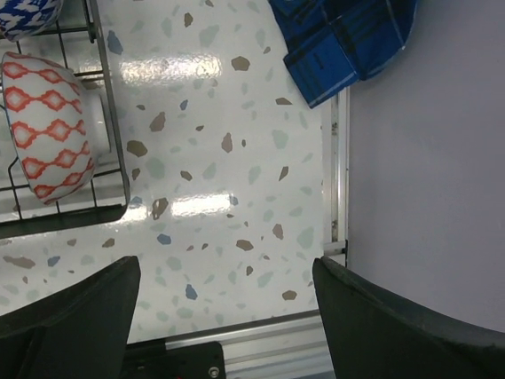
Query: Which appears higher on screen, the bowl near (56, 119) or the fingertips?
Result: In the camera image, the bowl near (56, 119) appears higher than the fingertips.
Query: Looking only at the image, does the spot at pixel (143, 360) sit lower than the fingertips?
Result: Yes.
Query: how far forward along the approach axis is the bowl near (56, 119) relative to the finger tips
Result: It's 12.1 cm.
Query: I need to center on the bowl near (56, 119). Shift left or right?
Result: Left for the bowl near (56, 119).
